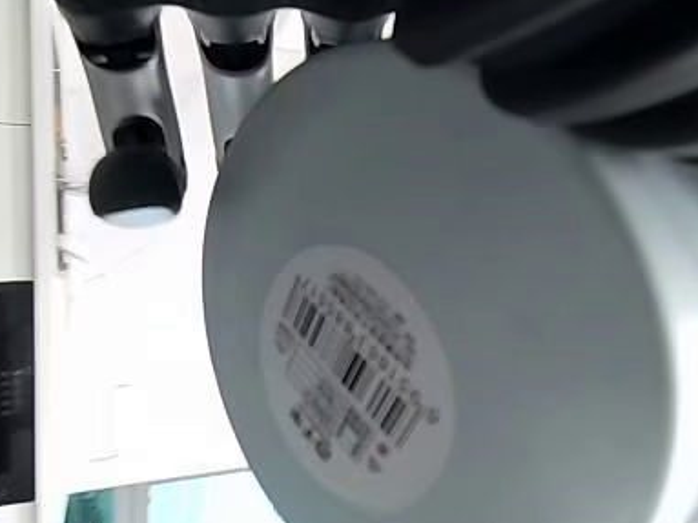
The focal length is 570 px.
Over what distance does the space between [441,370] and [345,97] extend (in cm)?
4.1

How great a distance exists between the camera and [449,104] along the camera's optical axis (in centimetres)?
7.0

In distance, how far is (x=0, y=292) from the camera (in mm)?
1332

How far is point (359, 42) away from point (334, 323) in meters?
0.043

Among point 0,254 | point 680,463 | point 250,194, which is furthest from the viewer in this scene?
point 0,254

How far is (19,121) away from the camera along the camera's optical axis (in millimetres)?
1361

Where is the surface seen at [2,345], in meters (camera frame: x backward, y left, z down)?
(-1.328, 0.822, 0.200)

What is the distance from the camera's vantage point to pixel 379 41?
3.04 inches

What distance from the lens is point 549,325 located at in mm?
66

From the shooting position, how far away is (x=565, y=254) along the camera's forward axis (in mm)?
63

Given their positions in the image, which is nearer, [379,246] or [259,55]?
[379,246]

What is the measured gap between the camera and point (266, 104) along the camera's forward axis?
95 millimetres

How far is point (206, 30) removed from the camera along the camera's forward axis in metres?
0.107

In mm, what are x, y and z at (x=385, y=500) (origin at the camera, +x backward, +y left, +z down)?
(-92, -6, 39)

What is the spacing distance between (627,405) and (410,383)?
30 mm

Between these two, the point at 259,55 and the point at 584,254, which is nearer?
the point at 584,254

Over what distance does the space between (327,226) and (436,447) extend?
3.7cm

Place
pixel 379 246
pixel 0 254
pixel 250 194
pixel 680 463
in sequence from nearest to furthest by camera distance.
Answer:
1. pixel 680 463
2. pixel 379 246
3. pixel 250 194
4. pixel 0 254

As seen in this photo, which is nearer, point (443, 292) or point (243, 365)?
point (443, 292)

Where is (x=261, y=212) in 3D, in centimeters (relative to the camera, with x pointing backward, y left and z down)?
(-10.2, 1.6, -0.9)

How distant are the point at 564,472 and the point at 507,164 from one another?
0.038m

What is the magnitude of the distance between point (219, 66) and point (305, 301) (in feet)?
0.176

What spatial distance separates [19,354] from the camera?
1.341 m
